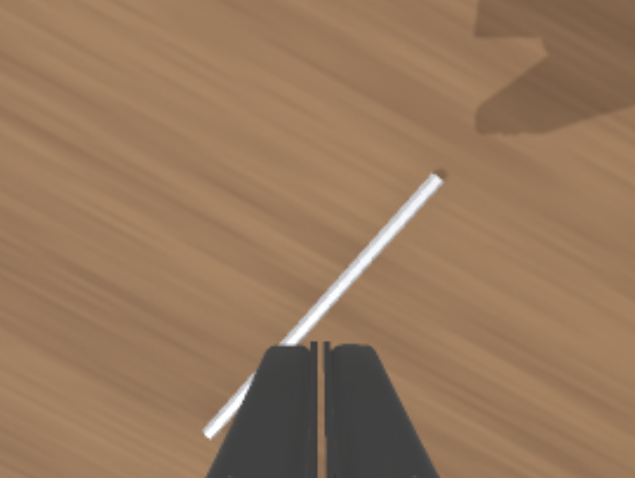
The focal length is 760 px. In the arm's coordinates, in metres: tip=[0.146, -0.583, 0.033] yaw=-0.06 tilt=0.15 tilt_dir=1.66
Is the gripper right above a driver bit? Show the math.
Driver bit: at (337, 290)
Spot straight below the gripper: (326, 251)
Error right in the image ≈ 0.003 m
Error up in the image ≈ -0.009 m
Image right, in the arm's axes = (cos(yaw), sin(yaw)) = (cos(-0.06), sin(-0.06)) = (0.998, -0.060)
Image up, in the arm's axes = (-sin(yaw), cos(yaw)) = (0.060, 0.998)
Move = error right × image right + error up × image up = 0.003 × (0.998, -0.060) + (-0.009) × (0.060, 0.998) = (0.002, -0.009) m
Target = tip + move = (0.146, -0.583) + (0.002, -0.009) = (0.148, -0.592) m
Distance to move = √(0.002² + (-0.009)²) = 0.009 m
Lined up (within 0.02 m)? 0.009 < 0.02, so yes
